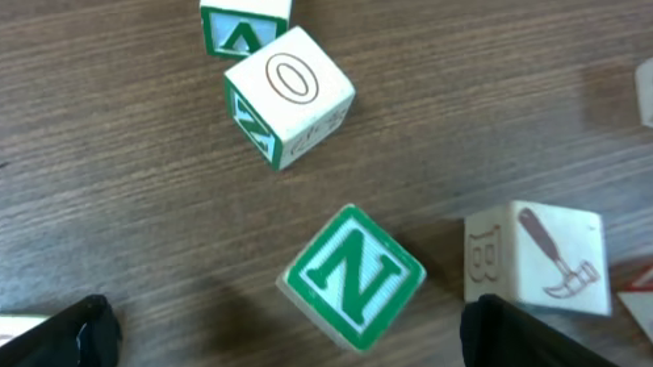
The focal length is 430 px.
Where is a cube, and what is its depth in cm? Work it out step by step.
Pixel: (352, 279)
Endpoints: (310, 241), (395, 318)
Apparent span = √((395 − 310)² + (318 − 241)²) = 115 px
Real span ≈ 3.0 cm
Distance = focal length × real span / apparent span = 430 × 3.0 / 115 = 11.2 cm
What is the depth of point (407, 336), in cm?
14.2
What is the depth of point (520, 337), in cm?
7.7
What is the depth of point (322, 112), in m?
0.13
